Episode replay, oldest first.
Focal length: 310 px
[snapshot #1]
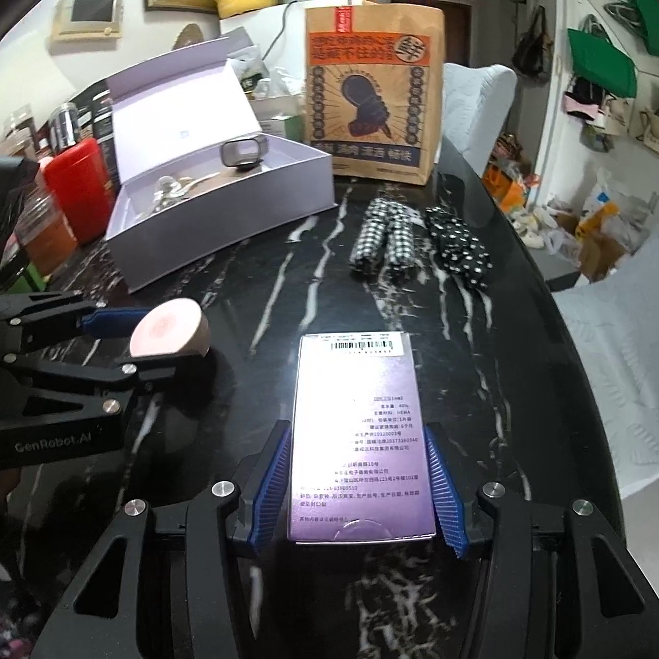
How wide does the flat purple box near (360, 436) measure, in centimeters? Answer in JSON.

{"answer_cm": 4.9}

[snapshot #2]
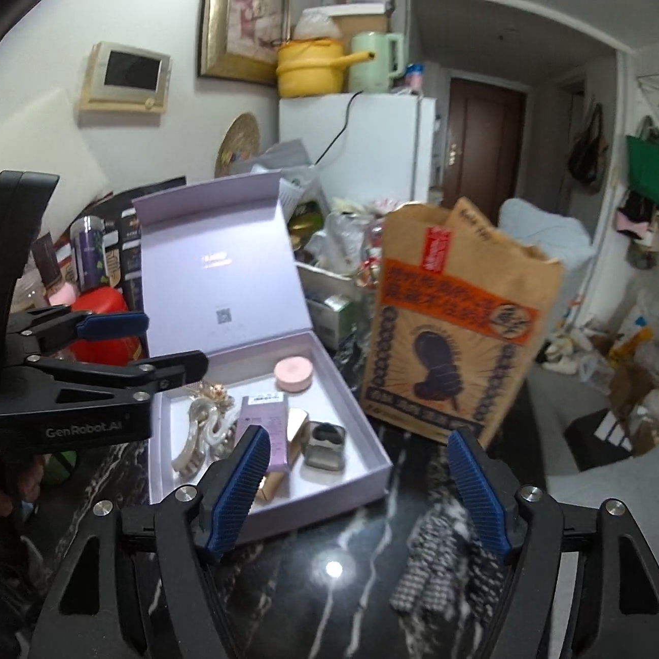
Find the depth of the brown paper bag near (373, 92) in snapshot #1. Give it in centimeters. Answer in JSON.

{"answer_cm": 26.3}

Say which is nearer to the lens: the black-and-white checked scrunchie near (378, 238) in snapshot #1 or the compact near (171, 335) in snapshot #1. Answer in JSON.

{"answer": "compact"}

